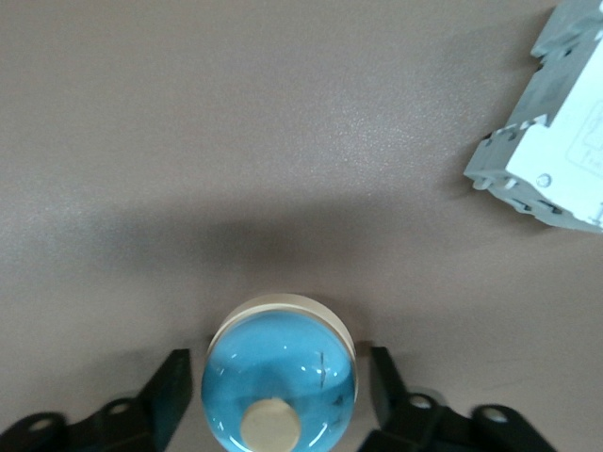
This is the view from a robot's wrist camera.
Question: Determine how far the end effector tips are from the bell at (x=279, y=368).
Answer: 45 mm.

